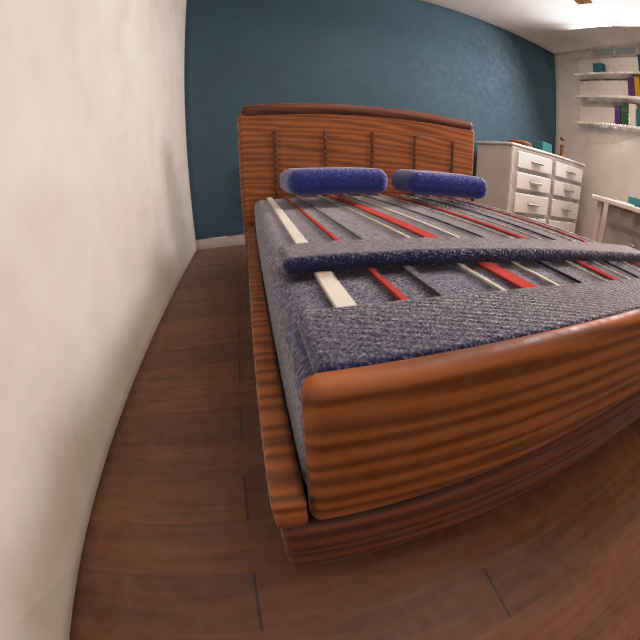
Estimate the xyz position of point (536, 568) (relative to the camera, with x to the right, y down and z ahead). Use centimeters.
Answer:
(48.9, 56.2, 46.7)

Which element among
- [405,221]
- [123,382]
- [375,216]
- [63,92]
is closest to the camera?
[63,92]

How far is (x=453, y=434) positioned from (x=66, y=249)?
39.31 inches

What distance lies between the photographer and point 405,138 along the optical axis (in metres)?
1.980

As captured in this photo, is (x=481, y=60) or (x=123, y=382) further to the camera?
(x=481, y=60)

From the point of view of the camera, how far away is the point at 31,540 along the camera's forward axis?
1.152ft

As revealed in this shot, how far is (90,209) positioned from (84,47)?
1.897 feet

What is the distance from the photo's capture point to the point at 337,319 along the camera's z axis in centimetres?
44.1

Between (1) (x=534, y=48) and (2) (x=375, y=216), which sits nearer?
(2) (x=375, y=216)

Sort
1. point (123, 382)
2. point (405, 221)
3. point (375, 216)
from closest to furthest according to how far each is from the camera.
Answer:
point (123, 382) → point (405, 221) → point (375, 216)

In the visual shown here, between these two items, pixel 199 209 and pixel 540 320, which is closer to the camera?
pixel 540 320

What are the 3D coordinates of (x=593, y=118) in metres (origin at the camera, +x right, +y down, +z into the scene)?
(3.240, -2.387, 2.354)

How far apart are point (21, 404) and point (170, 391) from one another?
636mm

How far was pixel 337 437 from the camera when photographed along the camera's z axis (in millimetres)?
345

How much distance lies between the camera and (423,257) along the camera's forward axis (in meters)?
0.664

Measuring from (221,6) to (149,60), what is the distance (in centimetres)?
153.1

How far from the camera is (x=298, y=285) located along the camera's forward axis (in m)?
0.608

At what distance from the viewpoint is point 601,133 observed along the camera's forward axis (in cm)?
235.1

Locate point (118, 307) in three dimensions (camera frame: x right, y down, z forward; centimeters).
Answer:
(-75.5, -4.7, 106.1)

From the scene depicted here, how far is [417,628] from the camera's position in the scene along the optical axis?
1.342 ft

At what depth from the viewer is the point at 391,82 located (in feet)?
8.295

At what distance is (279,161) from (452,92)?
7.497 ft

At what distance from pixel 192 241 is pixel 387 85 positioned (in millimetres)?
2382
